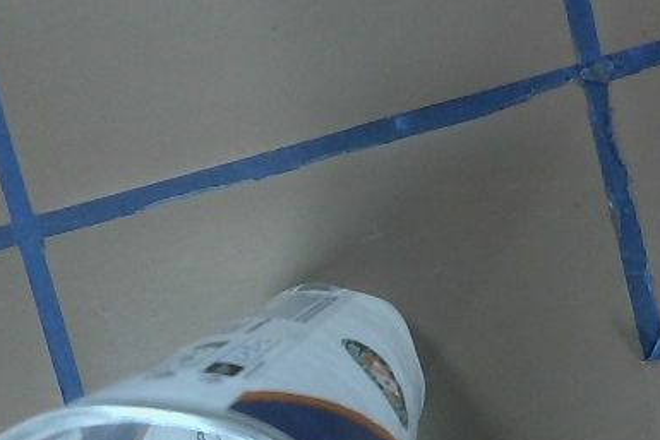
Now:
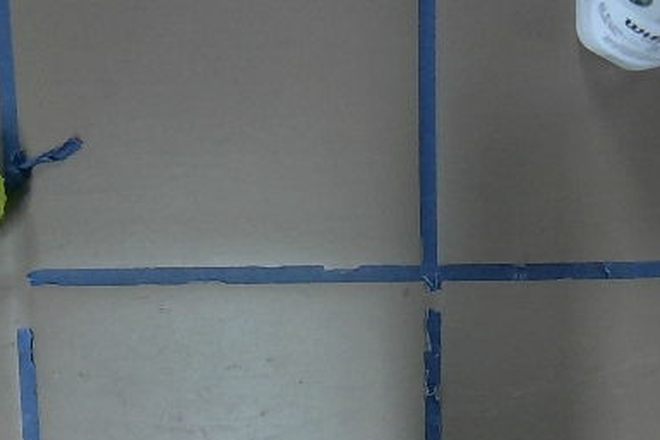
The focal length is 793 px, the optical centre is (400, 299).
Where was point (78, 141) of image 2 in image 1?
out of view
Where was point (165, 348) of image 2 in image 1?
out of view
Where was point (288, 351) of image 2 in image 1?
out of view
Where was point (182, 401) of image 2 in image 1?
out of view
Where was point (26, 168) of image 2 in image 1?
out of view
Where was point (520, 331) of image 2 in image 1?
out of view
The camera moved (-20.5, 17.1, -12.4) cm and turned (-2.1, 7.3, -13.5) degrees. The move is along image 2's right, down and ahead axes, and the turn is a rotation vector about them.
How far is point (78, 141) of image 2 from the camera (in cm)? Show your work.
Match in image 1: out of view, so can't triangulate
Estimated depth ≈ 45.6 cm
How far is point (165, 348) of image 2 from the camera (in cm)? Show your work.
Match in image 1: out of view, so can't triangulate
Estimated depth ≈ 47.2 cm
